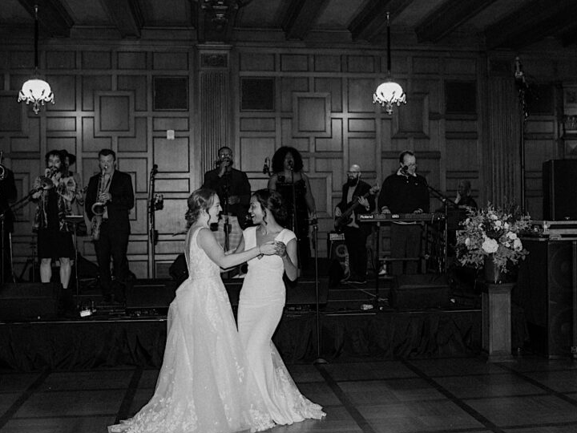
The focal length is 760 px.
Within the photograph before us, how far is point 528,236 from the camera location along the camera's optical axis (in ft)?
23.6

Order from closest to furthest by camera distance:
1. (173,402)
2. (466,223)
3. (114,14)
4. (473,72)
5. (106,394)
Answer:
(173,402) → (106,394) → (466,223) → (114,14) → (473,72)

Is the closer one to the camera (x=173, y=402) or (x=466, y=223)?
(x=173, y=402)

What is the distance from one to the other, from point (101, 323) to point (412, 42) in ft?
24.0

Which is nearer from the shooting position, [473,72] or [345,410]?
[345,410]

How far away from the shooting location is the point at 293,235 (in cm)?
502

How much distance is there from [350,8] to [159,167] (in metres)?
3.69

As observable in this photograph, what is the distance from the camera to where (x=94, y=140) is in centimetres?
1155

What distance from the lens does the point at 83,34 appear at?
11455 mm

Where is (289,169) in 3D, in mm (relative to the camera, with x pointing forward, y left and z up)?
(8885, -15, 547)

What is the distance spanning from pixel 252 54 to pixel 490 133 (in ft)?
13.2

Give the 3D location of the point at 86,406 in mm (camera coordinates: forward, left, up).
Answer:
(5506, 1441, -1352)

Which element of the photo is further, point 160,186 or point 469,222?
point 160,186

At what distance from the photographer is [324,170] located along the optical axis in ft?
39.1

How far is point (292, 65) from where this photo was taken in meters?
11.9

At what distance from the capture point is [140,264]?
38.2ft

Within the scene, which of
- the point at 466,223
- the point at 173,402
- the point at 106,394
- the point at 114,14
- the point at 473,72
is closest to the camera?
the point at 173,402

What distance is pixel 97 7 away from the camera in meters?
10.4

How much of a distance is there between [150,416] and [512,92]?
9.33 metres

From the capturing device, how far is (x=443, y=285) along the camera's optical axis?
7341 millimetres

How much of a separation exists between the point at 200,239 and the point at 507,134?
8.69 m

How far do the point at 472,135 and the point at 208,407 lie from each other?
8814mm

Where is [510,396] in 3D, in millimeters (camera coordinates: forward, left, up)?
(5520, -1622, -1317)
